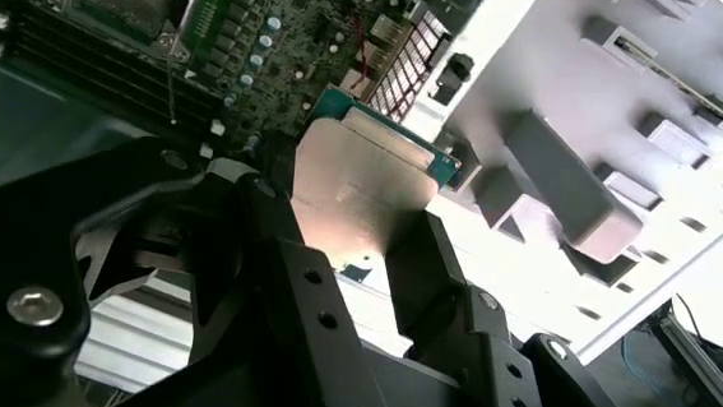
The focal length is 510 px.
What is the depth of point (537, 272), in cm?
46.0
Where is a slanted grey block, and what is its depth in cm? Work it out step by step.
Location: (599, 226)
Opposite edges: (549, 206), (588, 169)
Size in pixels = sqrt((588 - 549)^2 + (206 - 169)^2) = 54 px
Physical size: about 2.9 cm
Depth = focal length * physical size / size in pixels = 510 * 2.9 / 54 = 27.4 cm
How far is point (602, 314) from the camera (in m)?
0.488
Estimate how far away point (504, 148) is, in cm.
38.5
